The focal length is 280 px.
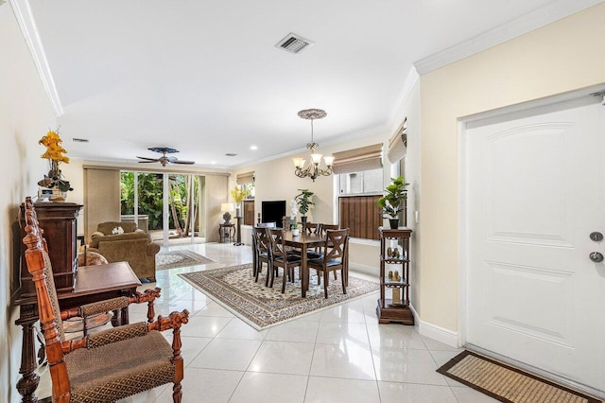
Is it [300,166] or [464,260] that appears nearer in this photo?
[464,260]

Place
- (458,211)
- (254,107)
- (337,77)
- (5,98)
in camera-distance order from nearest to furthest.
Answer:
(5,98) < (458,211) < (337,77) < (254,107)

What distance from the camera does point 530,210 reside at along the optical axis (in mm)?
2105

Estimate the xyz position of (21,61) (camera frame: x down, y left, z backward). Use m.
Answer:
(-0.97, 1.95, -1.95)

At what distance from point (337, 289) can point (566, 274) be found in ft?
8.64

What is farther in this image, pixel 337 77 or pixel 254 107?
pixel 254 107

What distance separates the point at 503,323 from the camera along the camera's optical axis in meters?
2.23

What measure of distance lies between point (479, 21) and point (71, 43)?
3131 millimetres

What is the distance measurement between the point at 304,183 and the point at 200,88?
3.59 metres

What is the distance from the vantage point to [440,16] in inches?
77.5

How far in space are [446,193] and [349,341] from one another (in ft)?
5.28

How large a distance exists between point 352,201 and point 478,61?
333 centimetres

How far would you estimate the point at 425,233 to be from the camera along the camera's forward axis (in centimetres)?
265

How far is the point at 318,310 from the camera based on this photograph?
10.9 feet

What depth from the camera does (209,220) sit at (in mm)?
9406

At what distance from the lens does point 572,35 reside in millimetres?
1843

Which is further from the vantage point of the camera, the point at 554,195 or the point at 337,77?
the point at 337,77

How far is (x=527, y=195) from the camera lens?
2.12 metres

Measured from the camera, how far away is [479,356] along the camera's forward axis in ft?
7.54

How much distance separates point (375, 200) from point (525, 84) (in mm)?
3053

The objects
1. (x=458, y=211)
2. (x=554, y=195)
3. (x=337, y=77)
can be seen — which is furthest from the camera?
(x=337, y=77)

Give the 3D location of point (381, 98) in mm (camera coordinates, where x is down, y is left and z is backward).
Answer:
(-1286, -990, -3516)

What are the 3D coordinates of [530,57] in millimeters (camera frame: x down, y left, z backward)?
(-1039, -1646, -2021)
